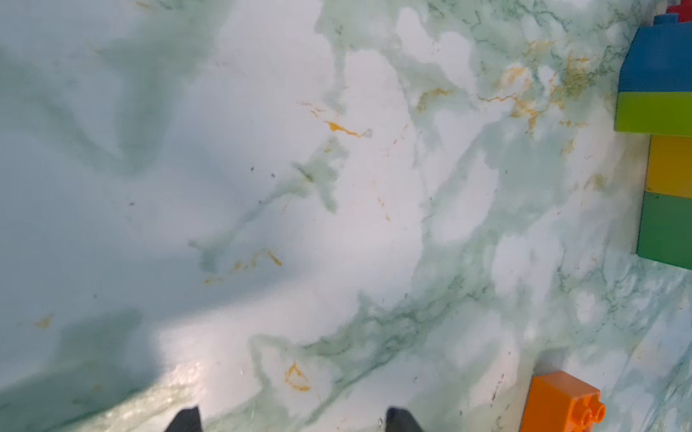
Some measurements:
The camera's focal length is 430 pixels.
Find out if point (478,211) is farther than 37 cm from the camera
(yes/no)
No
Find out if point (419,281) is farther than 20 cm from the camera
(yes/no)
No
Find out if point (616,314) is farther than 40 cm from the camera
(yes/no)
No
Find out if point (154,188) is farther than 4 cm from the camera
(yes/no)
Yes
